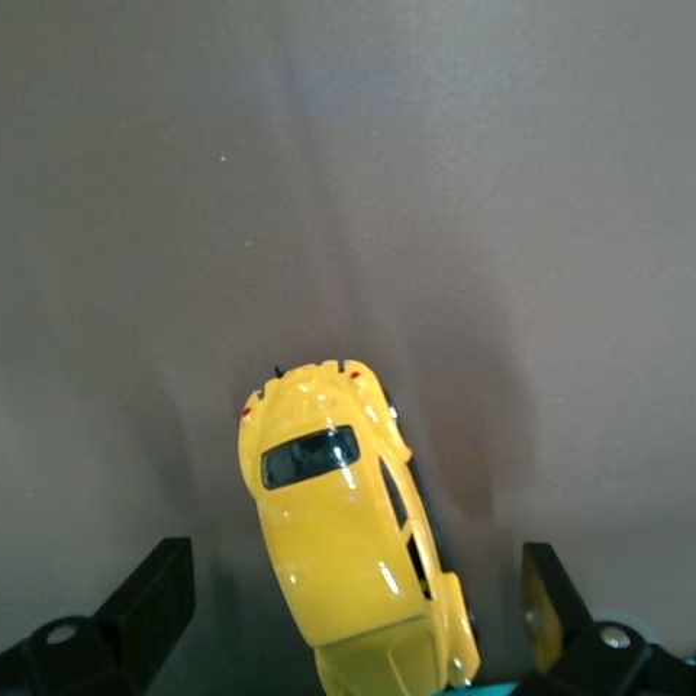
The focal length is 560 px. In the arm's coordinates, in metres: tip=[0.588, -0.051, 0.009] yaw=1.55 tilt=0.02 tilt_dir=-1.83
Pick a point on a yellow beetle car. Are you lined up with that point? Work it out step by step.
Yellow beetle car: at (374, 598)
Where the gripper would land: (362, 554)
Gap right in the image ≈ 0.004 m
Gap up in the image ≈ -0.001 m
Image right, in the arm's axes = (cos(yaw), sin(yaw)) = (cos(1.55), sin(1.55)) = (0.021, 1.000)
Image up, in the arm's axes = (-sin(yaw), cos(yaw)) = (-1.000, 0.021)
Move = gap right * image right + gap up * image up = 0.004 * (0.021, 1.000) + (-0.001) * (-1.000, 0.021) = (0.001, 0.004) m
Target = tip + move = (0.588, -0.051) + (0.001, 0.004) = (0.589, -0.047) m
Length of the move = sqrt(0.001^2 + 0.004^2) = 0.004 m
Lined up (within 0.02 m)? 0.004 < 0.02, so yes
